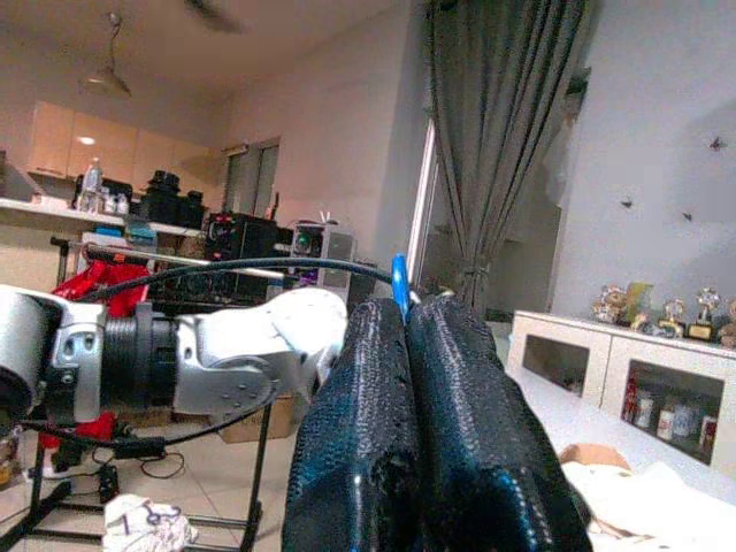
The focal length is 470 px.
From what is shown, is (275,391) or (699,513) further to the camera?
(699,513)

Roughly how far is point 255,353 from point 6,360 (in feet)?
0.388

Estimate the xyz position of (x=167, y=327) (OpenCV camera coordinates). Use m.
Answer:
(-0.121, 0.033, 0.277)

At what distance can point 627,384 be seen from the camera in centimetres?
126.8

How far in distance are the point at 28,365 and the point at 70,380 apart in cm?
2.4

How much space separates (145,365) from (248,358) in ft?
0.187

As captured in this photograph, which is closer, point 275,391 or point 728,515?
point 275,391

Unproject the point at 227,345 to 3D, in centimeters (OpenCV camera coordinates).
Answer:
(-8.5, 4.4, 27.5)

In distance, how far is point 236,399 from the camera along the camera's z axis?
0.914 ft

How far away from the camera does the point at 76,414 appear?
249 mm

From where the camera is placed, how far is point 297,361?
0.908 ft

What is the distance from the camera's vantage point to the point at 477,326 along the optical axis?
0.082 metres

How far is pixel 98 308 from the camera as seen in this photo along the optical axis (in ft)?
0.883

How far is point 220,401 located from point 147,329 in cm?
6.0

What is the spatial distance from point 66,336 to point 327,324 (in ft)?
0.471

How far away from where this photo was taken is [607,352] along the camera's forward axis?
1.305 metres

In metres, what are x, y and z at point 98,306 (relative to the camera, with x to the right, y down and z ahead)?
(-0.161, 0.021, 0.272)

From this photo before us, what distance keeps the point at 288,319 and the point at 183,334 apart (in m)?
0.063

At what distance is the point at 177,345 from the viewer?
0.269 meters

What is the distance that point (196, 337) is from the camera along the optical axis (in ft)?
0.907
